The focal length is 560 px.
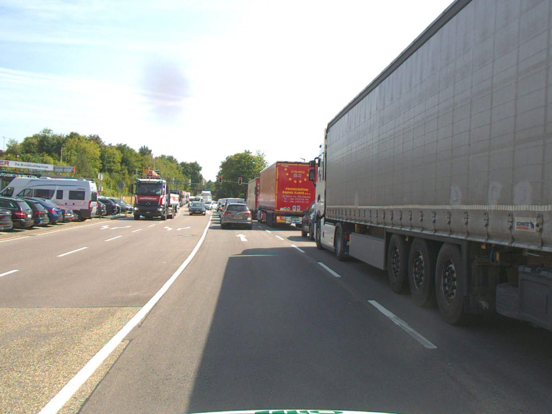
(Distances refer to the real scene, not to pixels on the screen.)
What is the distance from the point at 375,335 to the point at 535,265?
194 centimetres

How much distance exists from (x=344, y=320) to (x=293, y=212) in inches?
1031

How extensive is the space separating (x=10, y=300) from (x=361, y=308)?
216 inches

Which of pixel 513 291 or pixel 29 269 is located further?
pixel 29 269

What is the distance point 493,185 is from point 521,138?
0.71 metres

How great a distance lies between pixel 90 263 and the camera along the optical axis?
14.0 metres

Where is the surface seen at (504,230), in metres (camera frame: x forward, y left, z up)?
(5.64, -2.31, -0.23)

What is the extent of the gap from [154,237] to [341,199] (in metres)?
11.2

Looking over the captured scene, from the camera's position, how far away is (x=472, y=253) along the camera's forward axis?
22.0 feet

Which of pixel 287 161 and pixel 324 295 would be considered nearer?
pixel 324 295

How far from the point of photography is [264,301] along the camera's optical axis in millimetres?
8774

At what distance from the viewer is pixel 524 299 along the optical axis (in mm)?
5635

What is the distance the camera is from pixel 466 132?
22.3 ft

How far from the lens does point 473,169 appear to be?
6548 mm

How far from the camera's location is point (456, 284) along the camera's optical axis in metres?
7.47

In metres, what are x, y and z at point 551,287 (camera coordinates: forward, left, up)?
(4.91, -2.41, -0.67)

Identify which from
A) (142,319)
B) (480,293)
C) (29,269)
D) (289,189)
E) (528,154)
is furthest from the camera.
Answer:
(289,189)

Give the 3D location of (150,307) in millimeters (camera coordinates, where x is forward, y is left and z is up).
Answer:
(8210, 1846, -1410)

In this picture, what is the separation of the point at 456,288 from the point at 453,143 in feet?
5.90

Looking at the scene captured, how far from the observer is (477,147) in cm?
641

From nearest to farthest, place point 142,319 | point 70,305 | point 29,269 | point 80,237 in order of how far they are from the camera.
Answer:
point 142,319, point 70,305, point 29,269, point 80,237

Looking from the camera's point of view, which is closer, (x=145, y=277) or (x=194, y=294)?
(x=194, y=294)

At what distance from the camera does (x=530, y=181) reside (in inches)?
206
